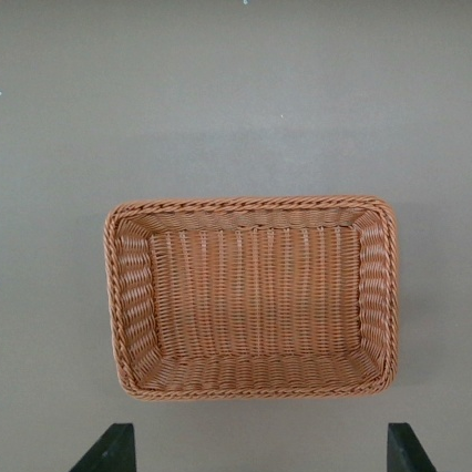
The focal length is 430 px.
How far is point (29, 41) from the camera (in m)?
0.54
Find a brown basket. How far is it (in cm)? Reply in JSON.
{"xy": [243, 296], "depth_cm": 56.2}
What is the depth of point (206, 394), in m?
0.52
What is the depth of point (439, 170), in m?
0.55
